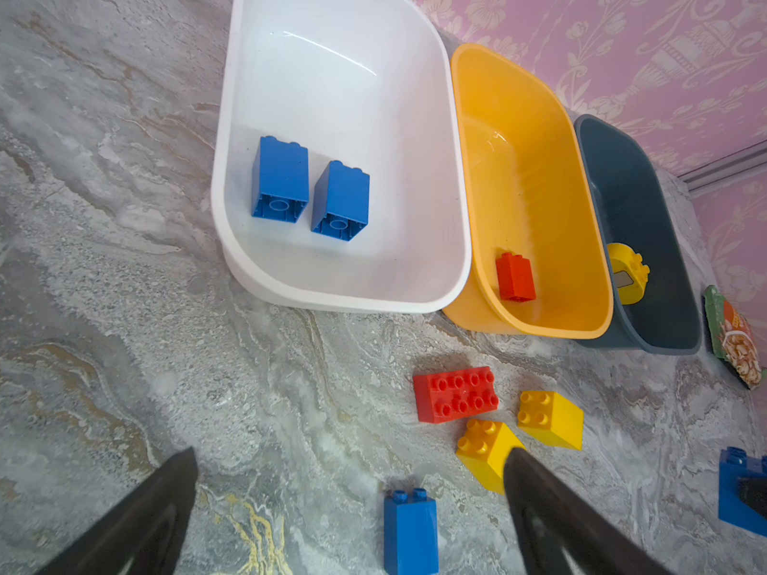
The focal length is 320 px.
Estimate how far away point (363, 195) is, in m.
0.23
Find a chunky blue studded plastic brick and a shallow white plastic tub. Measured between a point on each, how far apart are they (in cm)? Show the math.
Chunky blue studded plastic brick: at (282, 160), depth ≈ 20.8 cm
Shallow white plastic tub: at (336, 78), depth ≈ 28.7 cm
Offset in the image plane ≈ 10.1 cm
Depth offset = 28.7 - 20.8 = 7.9 cm
Straight-line distance = √(offset in the image plane² + depth offset²) = √(10.1² + 7.9²) = 12.8 cm
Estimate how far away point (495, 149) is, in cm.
36.9
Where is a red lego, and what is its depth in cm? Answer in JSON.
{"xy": [455, 394], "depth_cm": 24.2}
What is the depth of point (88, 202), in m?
0.18
